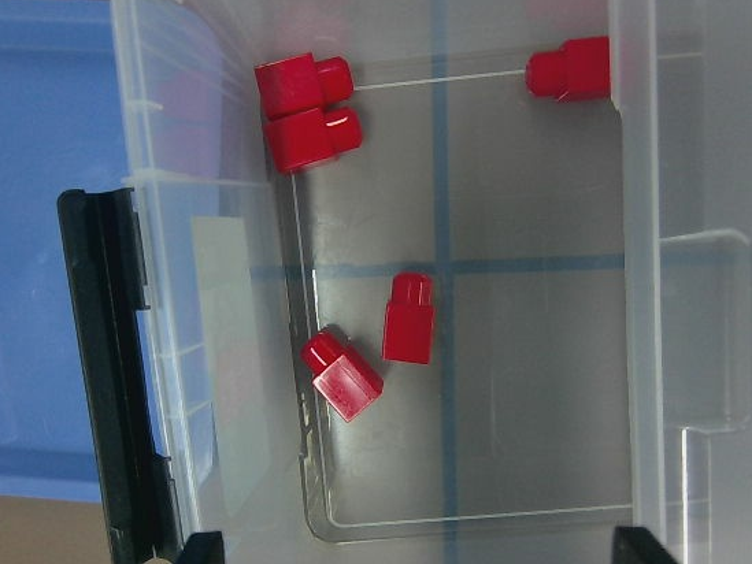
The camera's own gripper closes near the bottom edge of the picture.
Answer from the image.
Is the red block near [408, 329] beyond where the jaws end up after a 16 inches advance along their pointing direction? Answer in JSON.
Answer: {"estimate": false}
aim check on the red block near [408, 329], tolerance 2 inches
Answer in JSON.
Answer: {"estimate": true}
